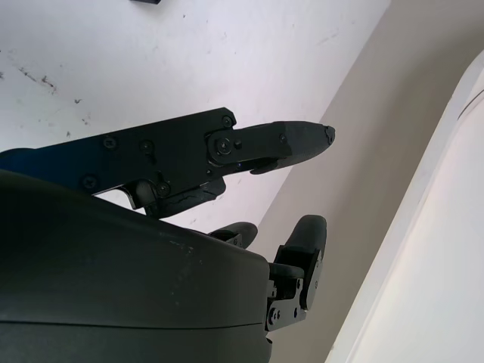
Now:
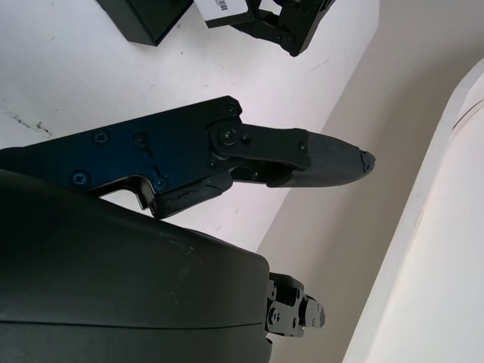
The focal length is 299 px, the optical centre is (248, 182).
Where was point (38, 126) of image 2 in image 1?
[44, 80]
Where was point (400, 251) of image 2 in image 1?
[401, 228]
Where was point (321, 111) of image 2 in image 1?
[328, 87]
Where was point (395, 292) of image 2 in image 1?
[395, 269]
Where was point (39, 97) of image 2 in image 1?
[43, 51]
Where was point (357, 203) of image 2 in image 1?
[361, 181]
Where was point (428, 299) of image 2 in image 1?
[427, 277]
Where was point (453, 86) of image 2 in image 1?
[467, 64]
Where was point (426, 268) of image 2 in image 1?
[427, 247]
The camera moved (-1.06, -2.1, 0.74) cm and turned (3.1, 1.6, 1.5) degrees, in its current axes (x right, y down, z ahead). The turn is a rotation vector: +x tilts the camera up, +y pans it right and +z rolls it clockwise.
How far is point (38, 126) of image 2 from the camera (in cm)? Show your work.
In image 1: (44, 80)
Lens distortion: small
Without the rotation = (44, 80) rotated by (-3.1, -1.6, -1.5) degrees = (33, 101)
Disparity in y = 101 − 126 = -25 px
Pixels from centre = 101 − 182 = -81 px
Depth = (focal length × move down − pixels from centre × move ahead) / disparity = (299 × (-2.1) − (-81) × 0.74) / (-25) = (-627.9 − (-59.94)) / (-25) = -567.96 / (-25) = 22.7 cm
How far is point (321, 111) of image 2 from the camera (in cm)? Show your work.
In image 1: (328, 87)
Lens distortion: small
Without the rotation = (328, 87) rotated by (-3.1, -1.6, -1.5) degrees = (316, 103)
Disparity in y = 103 − 111 = -8 px, too small to triangulate
Depth by eye ≈ 70.9 cm
